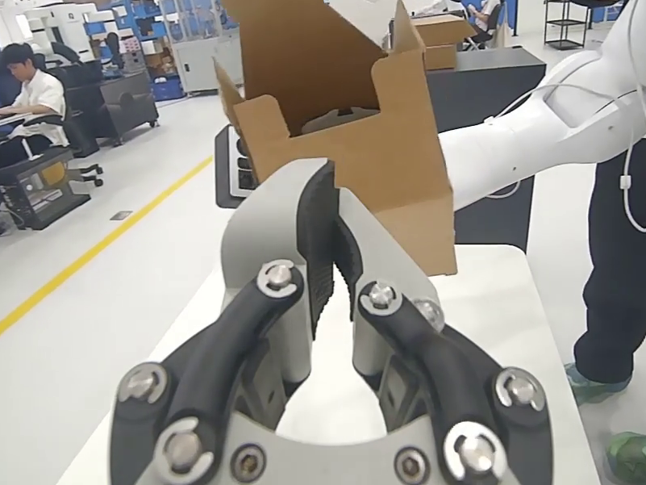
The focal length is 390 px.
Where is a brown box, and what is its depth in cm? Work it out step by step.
Position in the image: (441, 31)
Opposite edges: (441, 14), (454, 67)
Size in the image = √((454 − 441)² + (67 − 14)²) = 55 px
Real size ≈ 16.3 cm
Distance from the camera = focal length × real size ÷ size in the image = 390 × 16.3 ÷ 55 = 115.6 cm
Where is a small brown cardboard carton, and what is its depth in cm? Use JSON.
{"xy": [308, 64], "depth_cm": 16.9}
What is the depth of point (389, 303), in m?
0.085
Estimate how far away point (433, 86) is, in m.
1.149
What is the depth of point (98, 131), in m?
4.019
